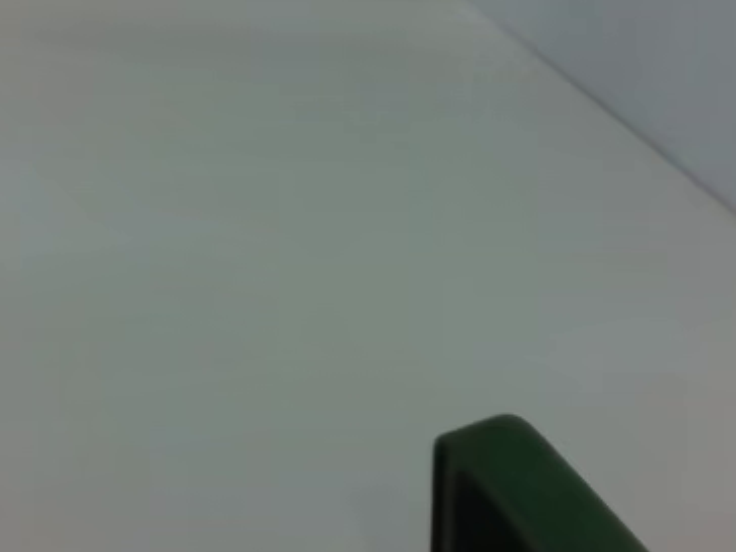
[request] How far is point (532, 316) from me, looking through this camera?
A: 75 centimetres
B: 149 centimetres
C: 38 centimetres
[reply] C
[request] From the camera's point of view, is point (451, 102) or point (732, 286) farther away?
A: point (732, 286)
B: point (451, 102)
[reply] B
[request] How much distance separates the camera from point (290, 439)?
A: 47 centimetres
B: 30 centimetres
C: 13 centimetres
D: 20 centimetres
[reply] B
[request] I'd like the distance from the camera to point (259, 457).
A: 20 centimetres
B: 29 centimetres
[reply] B
[request] What's the straight distance from point (259, 457) over to point (532, 316)?
A: 12 centimetres
B: 65 centimetres
C: 37 centimetres
D: 21 centimetres
[reply] A
[request] Is it more than 20 centimetres from the camera to point (565, 318)?
A: Yes
B: No
[reply] A
